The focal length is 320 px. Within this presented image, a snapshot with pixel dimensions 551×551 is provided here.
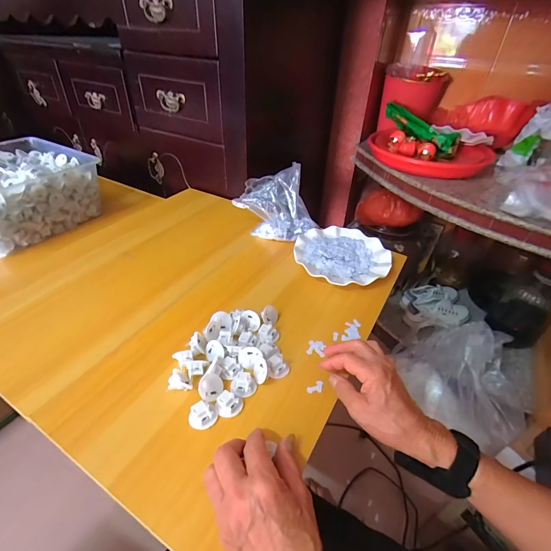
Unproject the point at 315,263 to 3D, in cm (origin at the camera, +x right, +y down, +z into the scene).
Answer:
(7.5, -2.3, 60.3)

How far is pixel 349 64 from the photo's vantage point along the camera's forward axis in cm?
96.9

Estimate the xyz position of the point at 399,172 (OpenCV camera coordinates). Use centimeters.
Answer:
(35.5, -29.3, 91.4)

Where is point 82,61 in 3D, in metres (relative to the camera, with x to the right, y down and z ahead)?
(-0.544, -0.606, 0.905)

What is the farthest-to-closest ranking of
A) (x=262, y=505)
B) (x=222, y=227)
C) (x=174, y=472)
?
(x=222, y=227)
(x=174, y=472)
(x=262, y=505)

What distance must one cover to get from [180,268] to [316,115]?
827 millimetres

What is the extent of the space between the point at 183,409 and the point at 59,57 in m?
1.113

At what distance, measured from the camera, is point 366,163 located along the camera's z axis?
1078 millimetres

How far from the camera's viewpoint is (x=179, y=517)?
30.4 cm

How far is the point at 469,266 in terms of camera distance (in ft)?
4.083

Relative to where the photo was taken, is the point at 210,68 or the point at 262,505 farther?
the point at 210,68

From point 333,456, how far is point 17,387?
0.752 m

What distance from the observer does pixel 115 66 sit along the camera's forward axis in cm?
85.1

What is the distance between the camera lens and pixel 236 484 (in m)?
0.278

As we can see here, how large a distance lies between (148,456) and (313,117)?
1.131 meters

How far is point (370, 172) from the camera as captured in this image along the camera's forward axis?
106.1 cm

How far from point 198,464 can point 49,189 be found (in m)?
0.665

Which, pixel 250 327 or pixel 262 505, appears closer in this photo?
pixel 262 505

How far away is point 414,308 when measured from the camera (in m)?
1.127

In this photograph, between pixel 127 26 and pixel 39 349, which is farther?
pixel 127 26

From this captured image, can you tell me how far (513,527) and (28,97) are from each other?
1.625m

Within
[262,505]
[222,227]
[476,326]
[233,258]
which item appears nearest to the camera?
[262,505]

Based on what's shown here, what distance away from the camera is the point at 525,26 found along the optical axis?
2.977 feet
